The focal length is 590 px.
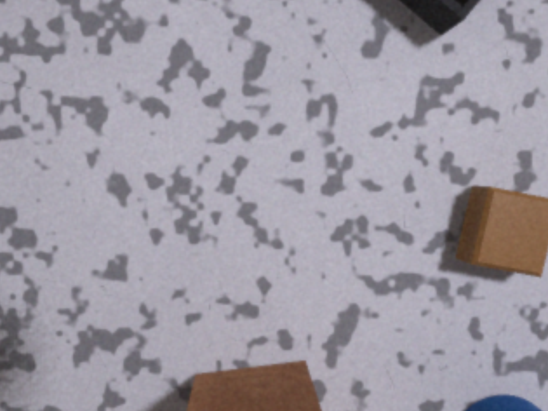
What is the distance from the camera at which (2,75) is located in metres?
0.202

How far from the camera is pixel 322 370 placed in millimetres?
213

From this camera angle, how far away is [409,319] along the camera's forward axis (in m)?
0.214

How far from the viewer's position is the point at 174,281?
0.209 metres

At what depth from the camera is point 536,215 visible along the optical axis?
0.196 metres

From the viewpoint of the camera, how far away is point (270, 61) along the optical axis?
0.677ft

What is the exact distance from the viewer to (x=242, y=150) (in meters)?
0.208

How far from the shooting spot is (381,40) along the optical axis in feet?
0.683

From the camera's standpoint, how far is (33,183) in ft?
0.671
